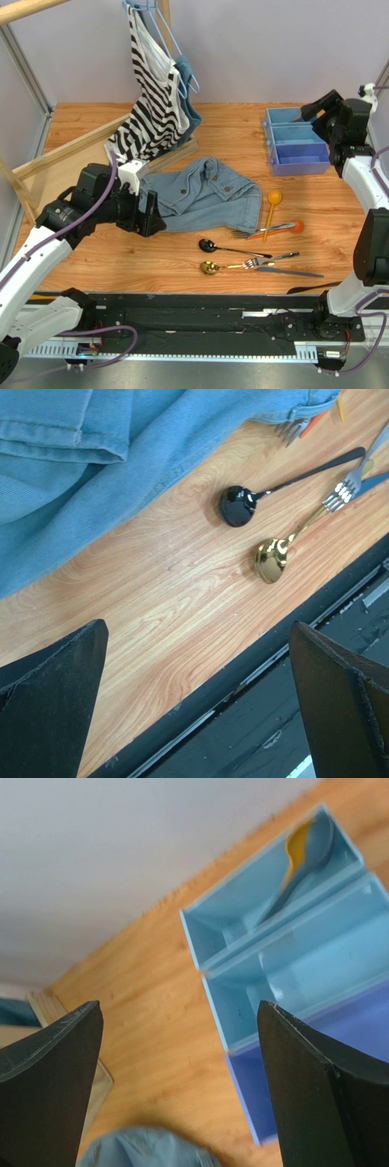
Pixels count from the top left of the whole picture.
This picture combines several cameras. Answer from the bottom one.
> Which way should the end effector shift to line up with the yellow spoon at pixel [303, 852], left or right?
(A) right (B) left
(A)
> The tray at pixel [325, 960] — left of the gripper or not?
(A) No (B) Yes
(A)
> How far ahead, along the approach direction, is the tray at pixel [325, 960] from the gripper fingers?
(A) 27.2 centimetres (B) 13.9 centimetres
(B)
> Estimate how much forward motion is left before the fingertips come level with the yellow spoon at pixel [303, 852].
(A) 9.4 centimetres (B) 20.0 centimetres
(B)
